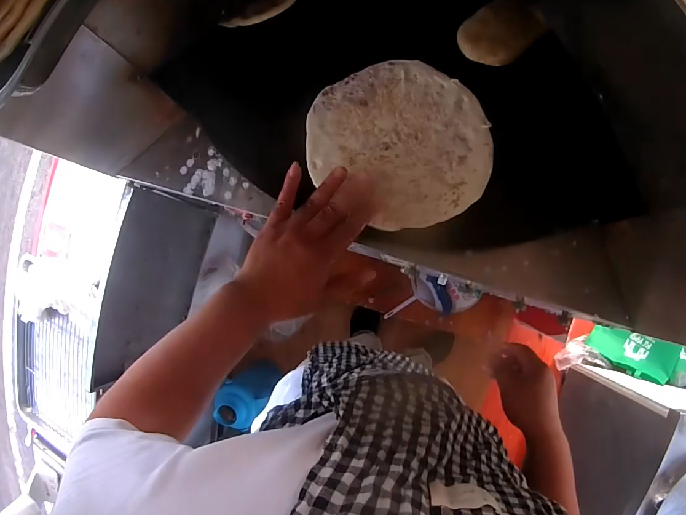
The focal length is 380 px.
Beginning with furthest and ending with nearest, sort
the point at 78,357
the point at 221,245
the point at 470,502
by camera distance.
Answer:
the point at 221,245 > the point at 78,357 > the point at 470,502

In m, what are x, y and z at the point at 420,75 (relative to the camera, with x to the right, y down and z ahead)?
(0.087, -0.224, 0.417)

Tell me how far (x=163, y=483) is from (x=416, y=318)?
3.455ft

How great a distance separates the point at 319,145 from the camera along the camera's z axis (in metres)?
0.429

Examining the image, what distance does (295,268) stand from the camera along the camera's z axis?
0.361 m

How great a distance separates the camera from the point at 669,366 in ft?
3.366

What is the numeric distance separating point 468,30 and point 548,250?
0.303 m

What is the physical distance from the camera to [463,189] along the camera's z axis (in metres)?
0.403

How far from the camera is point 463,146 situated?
1.334ft

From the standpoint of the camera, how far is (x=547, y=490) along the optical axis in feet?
1.120

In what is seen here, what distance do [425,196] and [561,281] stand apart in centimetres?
21.1

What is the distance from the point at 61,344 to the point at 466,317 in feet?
3.733

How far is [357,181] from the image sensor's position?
405 millimetres

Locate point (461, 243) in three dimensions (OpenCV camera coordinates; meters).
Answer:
(0.143, -0.018, 0.445)

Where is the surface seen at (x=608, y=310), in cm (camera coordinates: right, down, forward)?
(36.1, 7.0, 42.2)

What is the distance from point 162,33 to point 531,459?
0.669m

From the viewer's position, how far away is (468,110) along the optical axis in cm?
40.8

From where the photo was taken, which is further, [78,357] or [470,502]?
[78,357]

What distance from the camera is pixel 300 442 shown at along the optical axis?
0.237 meters

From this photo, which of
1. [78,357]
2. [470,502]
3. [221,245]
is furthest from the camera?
[221,245]

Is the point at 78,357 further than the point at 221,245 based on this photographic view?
No

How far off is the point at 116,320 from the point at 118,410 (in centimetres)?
40.1
